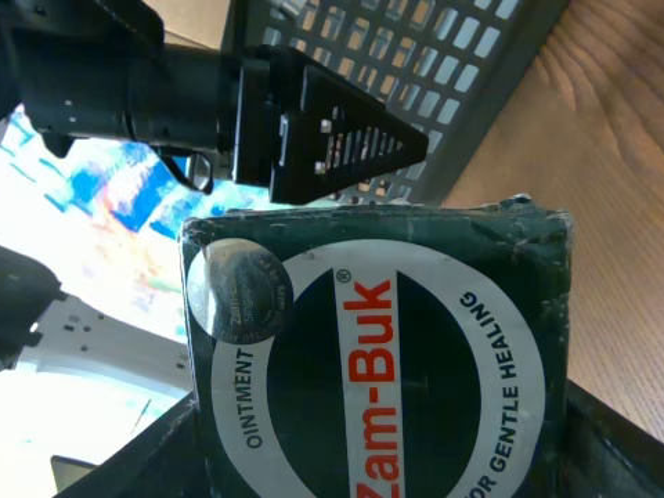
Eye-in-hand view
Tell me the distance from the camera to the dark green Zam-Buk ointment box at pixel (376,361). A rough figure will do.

3 inches

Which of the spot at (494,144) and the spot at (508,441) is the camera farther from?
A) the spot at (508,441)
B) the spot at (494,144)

B

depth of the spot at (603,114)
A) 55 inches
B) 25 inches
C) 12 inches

C

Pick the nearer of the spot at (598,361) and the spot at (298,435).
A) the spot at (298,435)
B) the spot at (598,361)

A

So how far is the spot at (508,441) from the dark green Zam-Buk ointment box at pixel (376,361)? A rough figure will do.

1 inch

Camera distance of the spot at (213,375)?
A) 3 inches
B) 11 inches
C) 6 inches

A

